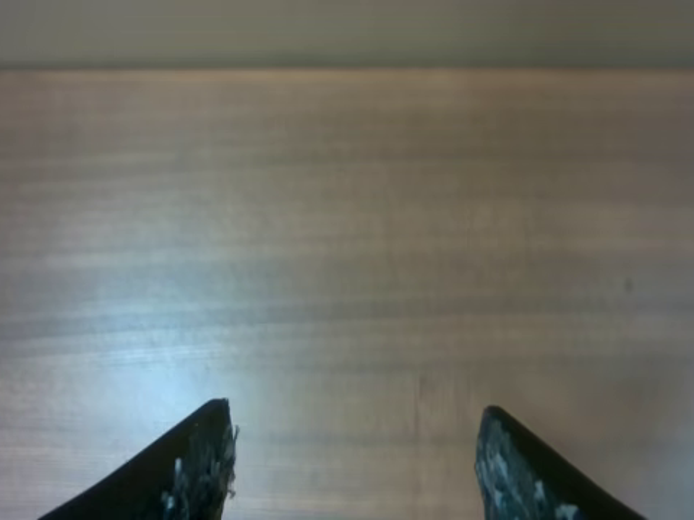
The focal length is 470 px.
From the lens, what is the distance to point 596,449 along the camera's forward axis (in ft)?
1.104

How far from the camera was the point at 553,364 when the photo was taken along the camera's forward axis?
356mm

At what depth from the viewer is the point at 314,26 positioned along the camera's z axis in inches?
16.40

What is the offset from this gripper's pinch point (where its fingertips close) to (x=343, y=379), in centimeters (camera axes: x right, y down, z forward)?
(-0.4, 5.8, 26.7)

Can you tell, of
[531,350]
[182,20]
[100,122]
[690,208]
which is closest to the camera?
[531,350]

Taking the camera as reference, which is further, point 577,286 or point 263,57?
point 263,57

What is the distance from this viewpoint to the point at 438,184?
15.98 inches

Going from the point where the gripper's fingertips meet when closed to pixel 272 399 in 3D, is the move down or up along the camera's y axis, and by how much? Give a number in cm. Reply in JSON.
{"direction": "down", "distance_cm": 7.3}

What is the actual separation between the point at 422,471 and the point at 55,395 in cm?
29.0

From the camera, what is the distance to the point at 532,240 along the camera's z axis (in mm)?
386

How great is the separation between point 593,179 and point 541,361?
16.7cm

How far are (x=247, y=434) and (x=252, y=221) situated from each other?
6.77 inches

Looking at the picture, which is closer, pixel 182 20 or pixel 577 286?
pixel 577 286

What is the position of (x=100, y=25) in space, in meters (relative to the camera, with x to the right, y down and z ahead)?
(-0.219, -0.209, 0.420)

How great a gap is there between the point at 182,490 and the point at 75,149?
1.480 ft

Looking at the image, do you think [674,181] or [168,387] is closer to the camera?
[168,387]

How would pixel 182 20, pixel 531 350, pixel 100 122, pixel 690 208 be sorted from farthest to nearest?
pixel 100 122, pixel 182 20, pixel 690 208, pixel 531 350

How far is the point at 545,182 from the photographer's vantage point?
15.77 inches

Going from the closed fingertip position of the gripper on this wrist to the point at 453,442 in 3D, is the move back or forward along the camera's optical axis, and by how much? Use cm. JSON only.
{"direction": "forward", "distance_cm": 24.9}

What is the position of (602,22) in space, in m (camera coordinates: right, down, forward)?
(0.223, -0.208, 0.399)

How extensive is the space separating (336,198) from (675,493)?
13.37 inches

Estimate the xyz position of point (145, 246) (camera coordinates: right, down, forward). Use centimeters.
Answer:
(-17.2, -1.2, 40.5)

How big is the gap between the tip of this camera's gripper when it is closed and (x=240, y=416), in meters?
0.289

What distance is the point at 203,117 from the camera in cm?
43.9

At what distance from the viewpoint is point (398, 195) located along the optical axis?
40.5 cm

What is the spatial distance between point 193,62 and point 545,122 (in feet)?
1.112

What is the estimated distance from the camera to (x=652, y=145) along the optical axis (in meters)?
0.405
